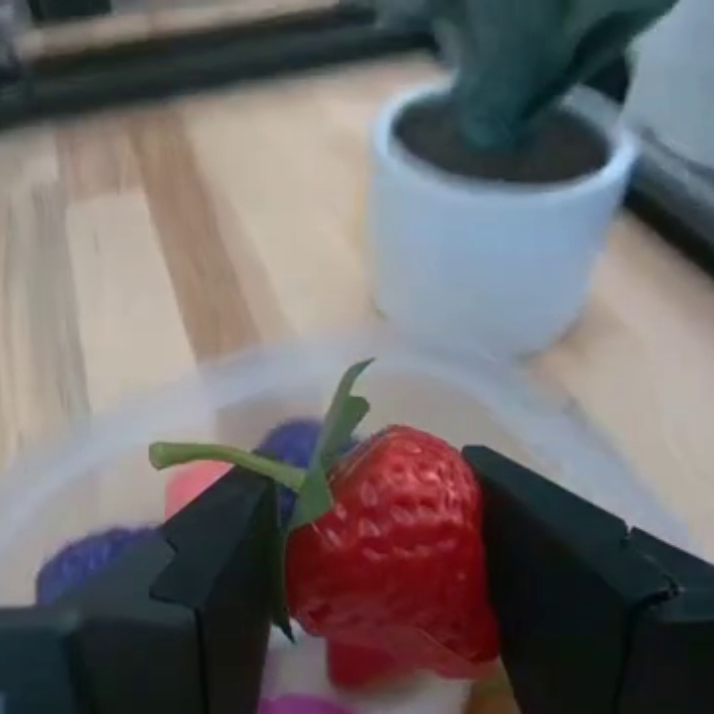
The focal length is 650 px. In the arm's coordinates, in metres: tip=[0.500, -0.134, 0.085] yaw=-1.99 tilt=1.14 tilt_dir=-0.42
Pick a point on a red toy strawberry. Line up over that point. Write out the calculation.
Red toy strawberry: pixel (391, 550)
Where the gripper would land: (373, 471)
Error right in the picture ≈ 0.001 m
Error up in the picture ≈ -0.022 m
Picture right, in the arm's axes = (cos(yaw), sin(yaw)) = (cos(-1.99), sin(-1.99)) = (-0.407, -0.913)
Picture up, in the arm's axes = (-sin(yaw), cos(yaw)) = (0.913, -0.407)
Move = error right × picture right + error up × picture up = 0.001 × (-0.407, -0.913) + (-0.022) × (0.913, -0.407) = (-0.020, 0.008) m
Goal = tip + move = (0.500, -0.134) + (-0.020, 0.008) = (0.480, -0.126) m
Length of the move = √((-0.020)² + 0.008²) = 0.022 m
Lined up before the move (within 0.02 m)? 0.022 ≥ 0.02, so no
